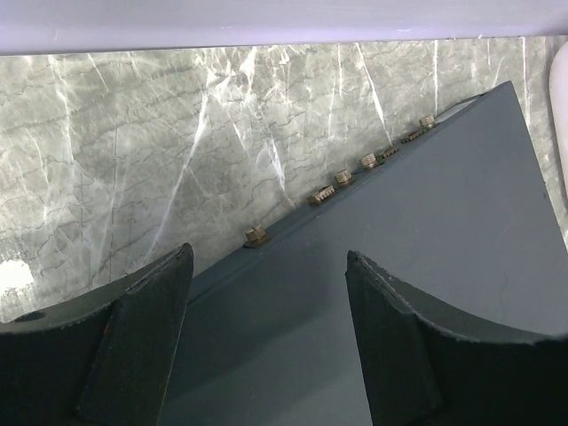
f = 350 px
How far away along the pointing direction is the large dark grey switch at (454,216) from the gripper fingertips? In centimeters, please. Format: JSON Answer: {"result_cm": 6.3}
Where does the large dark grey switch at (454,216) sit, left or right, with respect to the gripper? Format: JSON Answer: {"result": "right"}
